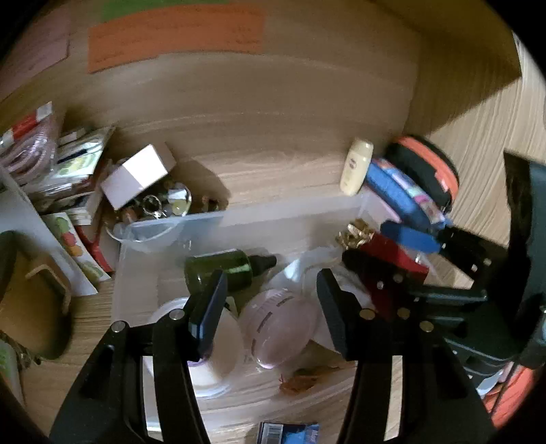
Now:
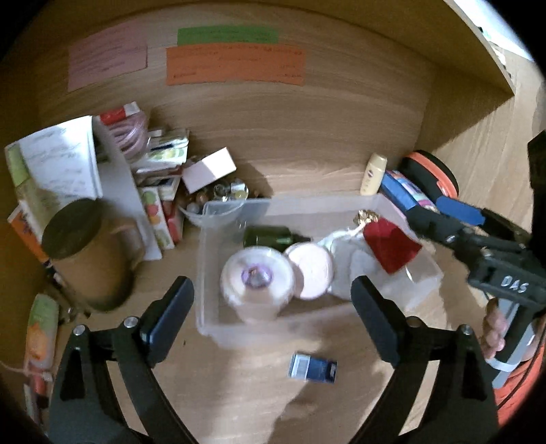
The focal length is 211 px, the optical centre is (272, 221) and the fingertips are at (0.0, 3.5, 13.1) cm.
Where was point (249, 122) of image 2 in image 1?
[192, 107]
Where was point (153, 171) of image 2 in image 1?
[58, 192]
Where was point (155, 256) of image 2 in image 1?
[89, 292]
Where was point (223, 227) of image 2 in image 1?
[160, 251]
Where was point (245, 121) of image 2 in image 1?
[187, 106]
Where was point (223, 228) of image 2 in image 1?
[162, 252]
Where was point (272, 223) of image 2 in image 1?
[223, 242]
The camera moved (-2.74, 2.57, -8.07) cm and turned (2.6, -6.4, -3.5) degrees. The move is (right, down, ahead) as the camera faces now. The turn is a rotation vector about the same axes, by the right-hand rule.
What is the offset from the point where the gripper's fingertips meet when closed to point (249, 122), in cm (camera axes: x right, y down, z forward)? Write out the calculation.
Same point in image 1: (192, 107)
Lens distortion: too large to triangulate
Estimated depth ≈ 30.2 cm
Right of the camera ≈ -3.6 cm
Down from the camera ≈ -15.4 cm
From the fingertips = (right, down, depth) − fingertips = (-3.6, -15.4, 30.2) − (0.0, 3.5, 13.1) = (-3.6, -18.9, 17.1) cm
Between the fingers? no
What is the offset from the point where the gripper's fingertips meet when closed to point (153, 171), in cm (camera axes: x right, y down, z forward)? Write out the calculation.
Same point in image 1: (58, 192)
Lens distortion: too large to triangulate
Estimated depth ≈ 20.3 cm
Right of the camera ≈ -13.3 cm
Down from the camera ≈ -5.5 cm
From the fingertips = (right, down, depth) − fingertips = (-13.3, -5.5, 20.3) − (0.0, 3.5, 13.1) = (-13.3, -9.0, 7.2) cm
Between the fingers? no
